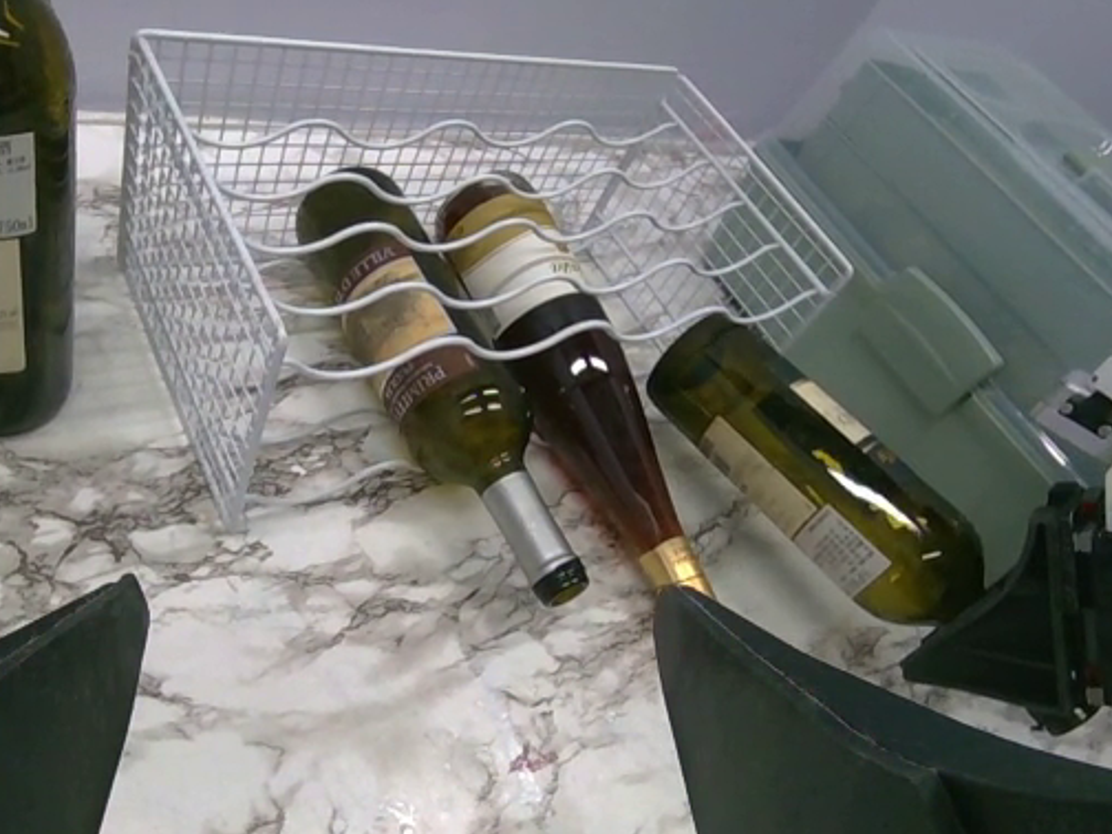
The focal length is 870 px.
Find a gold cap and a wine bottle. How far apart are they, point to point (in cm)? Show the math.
Gold cap: at (674, 563), depth ~ 48.5 cm
Wine bottle: at (883, 535), depth ~ 45.9 cm
Difference in the image plane ~ 10.7 cm
Depth difference = 48.5 - 45.9 = 2.6 cm
Straight-line distance = sqrt(difference in the image plane**2 + depth difference**2) = sqrt(10.7**2 + 2.6**2) = 11.0 cm
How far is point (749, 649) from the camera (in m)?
0.110
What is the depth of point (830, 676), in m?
0.101
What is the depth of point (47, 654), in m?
0.112
